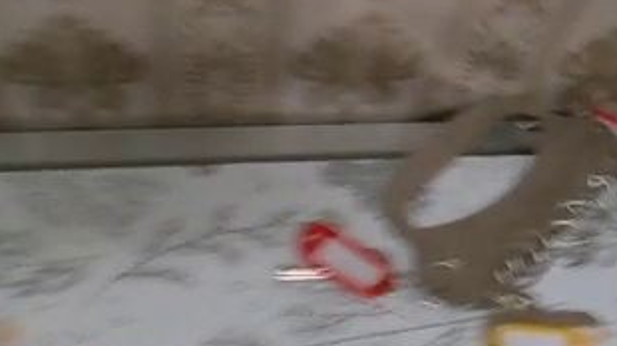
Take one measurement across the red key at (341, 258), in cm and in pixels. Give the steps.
Physical size ≈ 4.5 cm
Edge pixels: (296, 249), (392, 268)
Size in pixels = √((392 − 296)² + (268 − 249)²) = 98 px
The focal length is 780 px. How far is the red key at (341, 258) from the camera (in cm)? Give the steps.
Distance from the camera = focal length × physical size ÷ size in pixels = 780 × 4.5 ÷ 98 = 35.8 cm
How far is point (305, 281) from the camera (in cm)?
35.7
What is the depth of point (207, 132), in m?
0.41
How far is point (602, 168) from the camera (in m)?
0.40
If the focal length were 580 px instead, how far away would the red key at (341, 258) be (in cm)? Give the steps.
Distance from the camera = focal length × physical size ÷ size in pixels = 580 × 4.5 ÷ 98 = 26.6 cm
